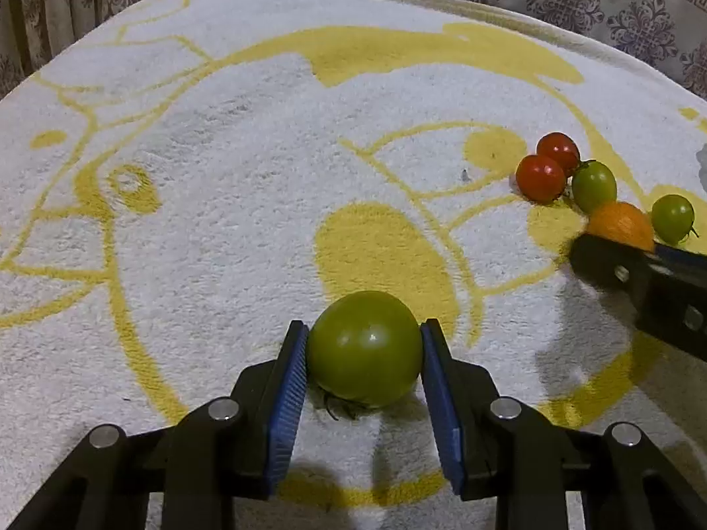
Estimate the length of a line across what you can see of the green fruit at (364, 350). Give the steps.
True size ≈ 3.2 cm
Endpoints: (350, 400), (382, 292)
Apparent size = √((382 - 350)² + (400 - 292)²) = 113 px
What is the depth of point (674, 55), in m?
0.485
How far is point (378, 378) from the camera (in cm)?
10.4
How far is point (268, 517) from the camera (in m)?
0.092
